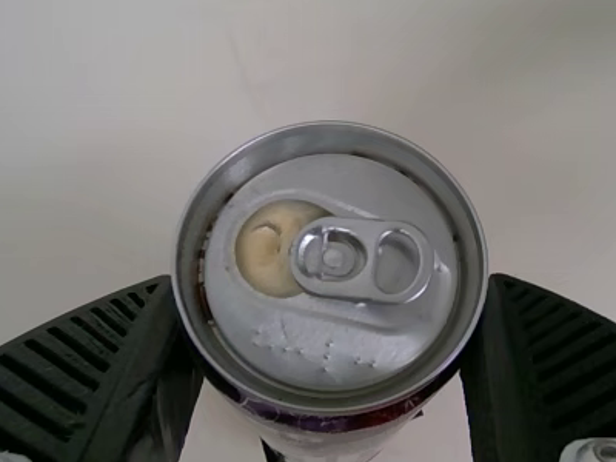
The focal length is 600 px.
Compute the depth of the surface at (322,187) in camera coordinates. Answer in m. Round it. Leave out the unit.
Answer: 0.12
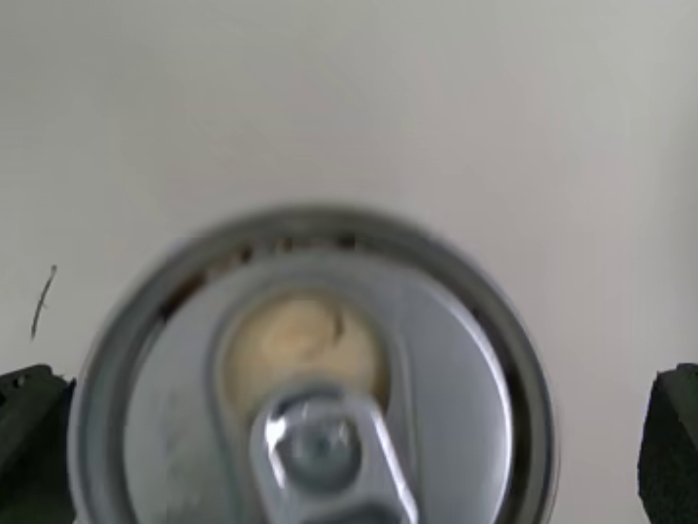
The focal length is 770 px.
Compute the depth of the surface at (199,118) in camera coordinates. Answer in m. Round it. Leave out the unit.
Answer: 0.25
